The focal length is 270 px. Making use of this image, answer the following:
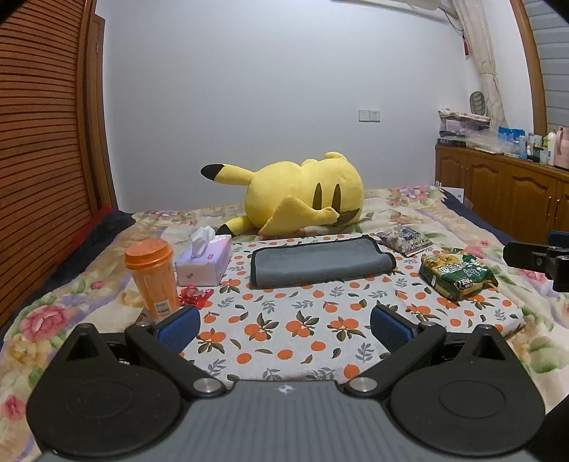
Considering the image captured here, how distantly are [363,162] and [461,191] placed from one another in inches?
30.10

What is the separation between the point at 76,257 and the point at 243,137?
4.609 feet

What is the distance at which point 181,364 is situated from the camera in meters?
0.068

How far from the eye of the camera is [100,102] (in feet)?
4.546

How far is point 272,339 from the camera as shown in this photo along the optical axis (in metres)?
0.375

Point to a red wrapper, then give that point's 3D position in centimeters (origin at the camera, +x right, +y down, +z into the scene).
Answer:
(195, 296), at (-17.1, 9.3, 46.5)

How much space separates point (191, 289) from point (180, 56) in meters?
1.816

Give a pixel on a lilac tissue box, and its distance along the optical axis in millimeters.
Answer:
(205, 261), 510 millimeters

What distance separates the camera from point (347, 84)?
1.609m

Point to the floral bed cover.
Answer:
[64,320]

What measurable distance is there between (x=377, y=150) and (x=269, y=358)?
1844mm

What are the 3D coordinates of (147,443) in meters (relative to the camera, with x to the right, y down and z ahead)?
(-0.027, 0.039, 0.035)

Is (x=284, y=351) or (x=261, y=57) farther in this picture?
(x=261, y=57)

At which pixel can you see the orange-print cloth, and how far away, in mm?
(295, 320), 415 mm

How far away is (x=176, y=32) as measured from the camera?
133.1 cm

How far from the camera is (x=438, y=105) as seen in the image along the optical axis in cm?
166.5

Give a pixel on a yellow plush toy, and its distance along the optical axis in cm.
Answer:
(302, 199), 79.3 cm

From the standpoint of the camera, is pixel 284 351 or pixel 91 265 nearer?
pixel 284 351

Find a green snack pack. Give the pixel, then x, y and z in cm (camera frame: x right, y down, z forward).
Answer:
[457,275], at (32.0, 5.6, 42.0)

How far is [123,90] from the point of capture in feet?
4.775

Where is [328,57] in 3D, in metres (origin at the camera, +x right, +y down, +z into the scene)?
(0.296, -1.351, 1.521)

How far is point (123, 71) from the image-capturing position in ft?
4.561
